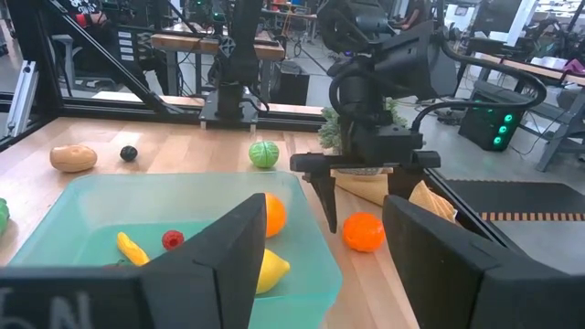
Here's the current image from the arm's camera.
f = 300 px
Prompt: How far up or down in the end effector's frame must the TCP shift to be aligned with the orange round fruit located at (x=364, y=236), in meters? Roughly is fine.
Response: Down by 0.15 meters

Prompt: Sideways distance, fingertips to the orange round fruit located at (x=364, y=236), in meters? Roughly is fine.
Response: Right by 0.08 meters

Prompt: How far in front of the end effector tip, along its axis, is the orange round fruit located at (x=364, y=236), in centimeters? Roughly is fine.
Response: ~21 centimeters

